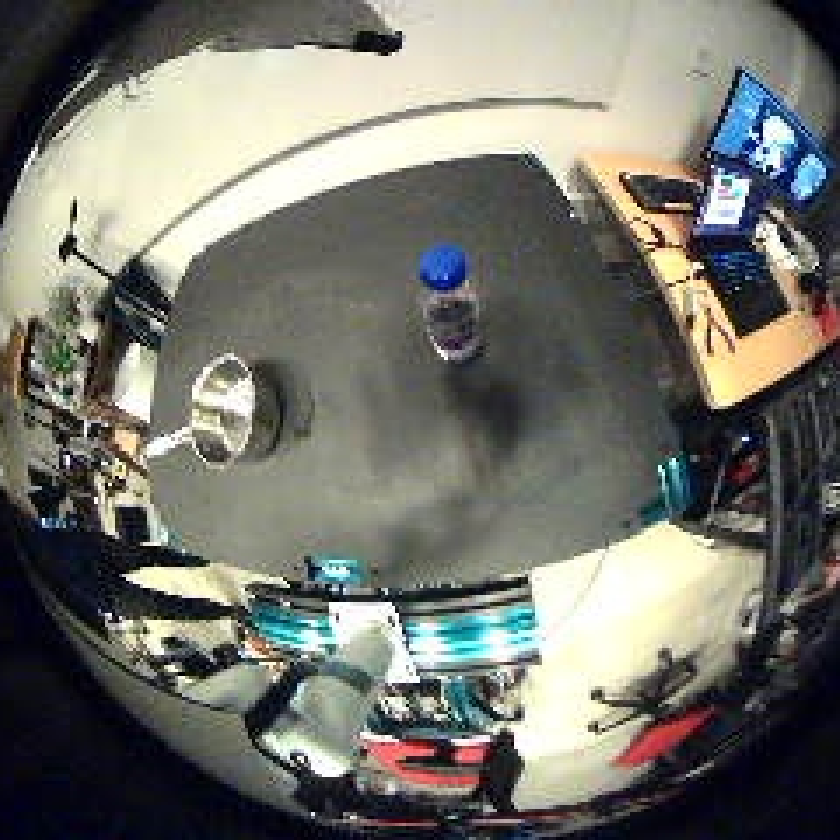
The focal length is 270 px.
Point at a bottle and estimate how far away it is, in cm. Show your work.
Pixel: (449, 302)
Edges: (421, 307), (477, 301)
Apparent size = sqrt((477 - 421)^2 + (307 - 301)^2) = 56 px
Actual size ≈ 5.6 cm
Distance from the camera = focal length * actual size / apparent size = 270 * 5.6 / 56 = 27.0 cm
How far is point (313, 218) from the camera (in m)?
0.596
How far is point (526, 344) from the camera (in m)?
0.405
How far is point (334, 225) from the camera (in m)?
0.570
